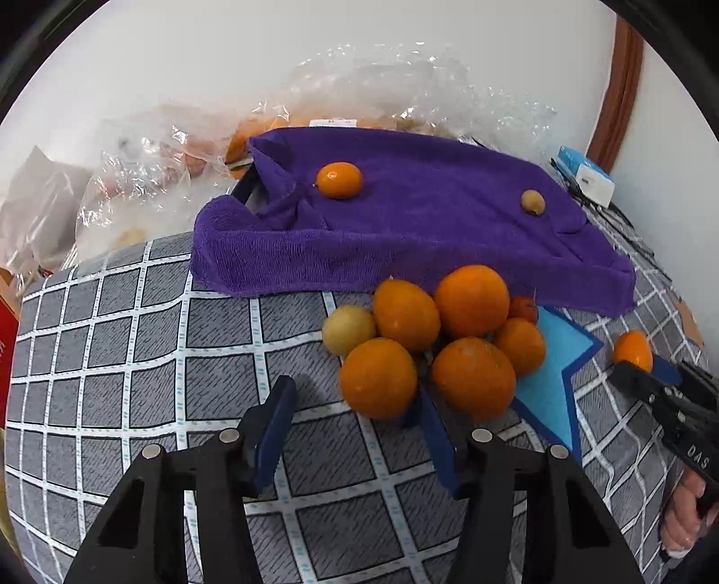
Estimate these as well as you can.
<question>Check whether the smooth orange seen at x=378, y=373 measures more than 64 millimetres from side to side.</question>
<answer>no</answer>
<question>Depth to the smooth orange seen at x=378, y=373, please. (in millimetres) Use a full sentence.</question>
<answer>The distance from the camera to the smooth orange seen at x=378, y=373 is 103 millimetres.</answer>
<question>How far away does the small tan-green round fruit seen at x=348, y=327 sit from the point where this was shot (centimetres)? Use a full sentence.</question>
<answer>The z-distance from the camera to the small tan-green round fruit seen at x=348, y=327 is 12.2 centimetres.</answer>
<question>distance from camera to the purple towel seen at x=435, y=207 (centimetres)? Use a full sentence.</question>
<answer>The estimated depth of the purple towel seen at x=435, y=207 from the camera is 21.4 centimetres.</answer>
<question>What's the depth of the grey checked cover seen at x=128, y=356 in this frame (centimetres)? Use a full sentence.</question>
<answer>The depth of the grey checked cover seen at x=128, y=356 is 11.9 centimetres.</answer>
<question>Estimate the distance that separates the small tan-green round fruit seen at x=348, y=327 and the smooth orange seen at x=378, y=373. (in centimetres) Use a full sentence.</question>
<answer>The distance of the small tan-green round fruit seen at x=348, y=327 from the smooth orange seen at x=378, y=373 is about 2.8 centimetres.</answer>
